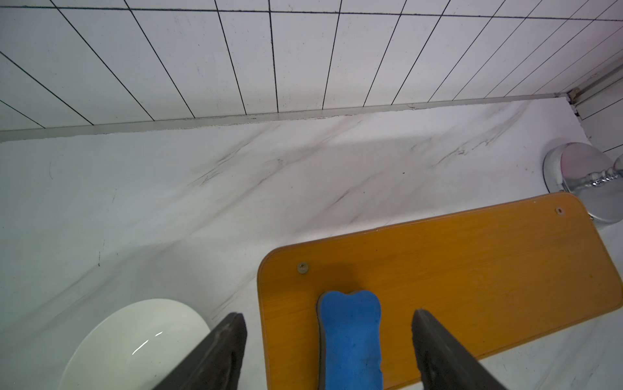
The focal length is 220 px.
**Question:** Is the blue eraser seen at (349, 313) still farther away than 57 mm along the line the tool tip is pointing? Answer yes or no.
**Answer:** no

**Question:** Is the white bowl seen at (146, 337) higher or lower than the gripper's aim point in the wrist camera, and by what distance? Use mm.
**Answer:** down: 142

**Question:** Relative to the TCP, is the white bowl off to the right? Answer yes or no.
**Answer:** no

**Question:** sideways offset the blue eraser vs gripper
Use mm.
**Answer:** right: 16

**Question:** Tell me whether the jaws would still fall short of the white bowl once pushed 100 mm along their axis. Answer yes or no.
**Answer:** no

